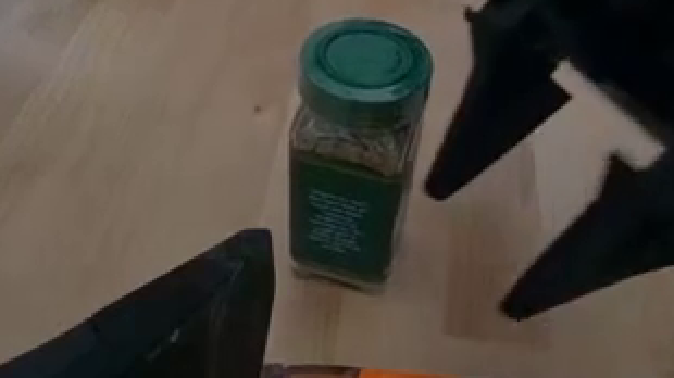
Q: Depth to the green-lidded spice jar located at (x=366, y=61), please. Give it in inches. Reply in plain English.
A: The range from the camera to the green-lidded spice jar located at (x=366, y=61) is 8.9in.
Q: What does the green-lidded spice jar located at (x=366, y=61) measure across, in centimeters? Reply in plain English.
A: The width of the green-lidded spice jar located at (x=366, y=61) is 4.3cm.
